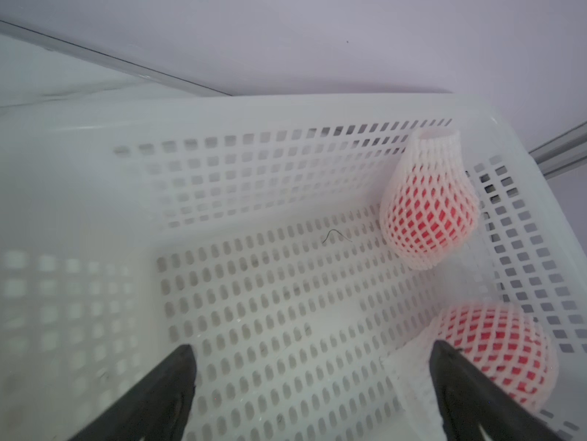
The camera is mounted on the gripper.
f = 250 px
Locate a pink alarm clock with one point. can't see any pink alarm clock
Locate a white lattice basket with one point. (267, 114)
